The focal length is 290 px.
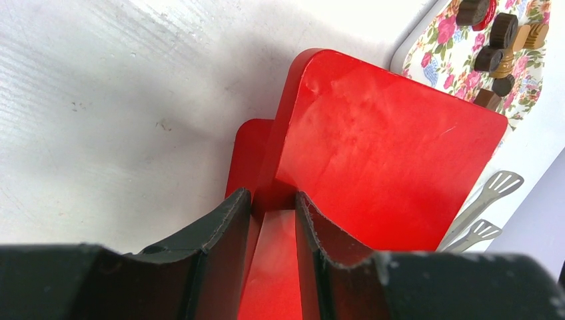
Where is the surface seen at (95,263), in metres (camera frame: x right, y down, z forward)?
(-0.022, 0.012, 0.033)

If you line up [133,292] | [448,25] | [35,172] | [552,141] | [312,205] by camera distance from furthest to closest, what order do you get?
[552,141] > [448,25] > [35,172] > [312,205] > [133,292]

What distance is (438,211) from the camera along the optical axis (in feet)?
0.724

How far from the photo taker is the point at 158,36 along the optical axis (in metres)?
0.141

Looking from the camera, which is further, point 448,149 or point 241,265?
point 448,149

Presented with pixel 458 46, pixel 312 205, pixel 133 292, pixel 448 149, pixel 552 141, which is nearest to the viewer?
pixel 133 292

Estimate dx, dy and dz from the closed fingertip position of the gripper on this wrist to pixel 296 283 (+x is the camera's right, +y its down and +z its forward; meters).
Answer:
(0.014, 0.056, 0.027)

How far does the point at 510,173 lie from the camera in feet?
1.659

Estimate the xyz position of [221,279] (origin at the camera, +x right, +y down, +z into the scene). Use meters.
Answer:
(-0.017, 0.034, 0.083)

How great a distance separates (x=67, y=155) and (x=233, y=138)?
90 mm

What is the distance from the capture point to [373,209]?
0.598 ft

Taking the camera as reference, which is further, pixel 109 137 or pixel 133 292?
pixel 109 137

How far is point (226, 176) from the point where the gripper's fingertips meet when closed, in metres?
0.061

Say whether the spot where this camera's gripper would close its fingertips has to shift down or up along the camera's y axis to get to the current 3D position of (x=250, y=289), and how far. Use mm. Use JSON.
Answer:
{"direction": "down", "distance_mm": 52}

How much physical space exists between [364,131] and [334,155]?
0.020m

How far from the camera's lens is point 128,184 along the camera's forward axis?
16.6cm

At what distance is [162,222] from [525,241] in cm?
90.4

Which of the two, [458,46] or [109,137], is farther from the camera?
[458,46]

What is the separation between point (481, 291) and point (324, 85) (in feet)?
0.356

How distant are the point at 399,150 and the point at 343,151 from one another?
4.3cm

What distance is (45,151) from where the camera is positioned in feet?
0.449

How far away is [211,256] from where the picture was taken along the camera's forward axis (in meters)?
0.072

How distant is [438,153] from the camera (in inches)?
7.46

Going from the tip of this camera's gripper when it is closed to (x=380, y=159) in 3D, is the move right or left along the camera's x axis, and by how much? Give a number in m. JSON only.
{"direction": "right", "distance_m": 0.062}

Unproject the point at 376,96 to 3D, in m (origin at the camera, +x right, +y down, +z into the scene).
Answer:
(0.048, -0.034, 0.144)

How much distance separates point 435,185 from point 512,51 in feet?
0.744

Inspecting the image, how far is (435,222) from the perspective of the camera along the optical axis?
225 mm
